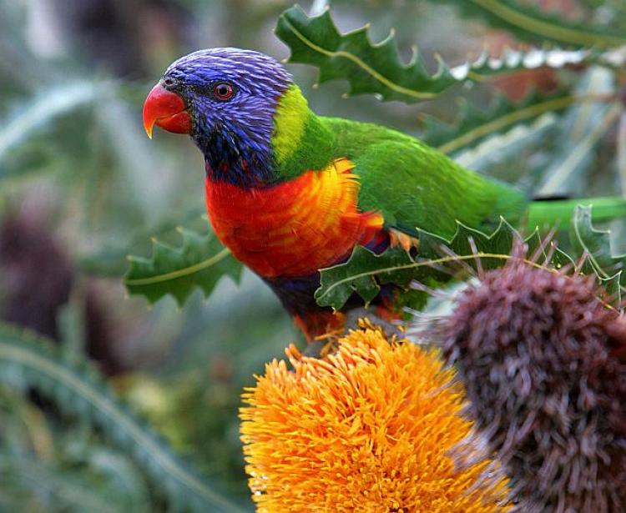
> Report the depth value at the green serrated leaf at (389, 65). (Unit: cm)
About 47.5 centimetres from the camera.
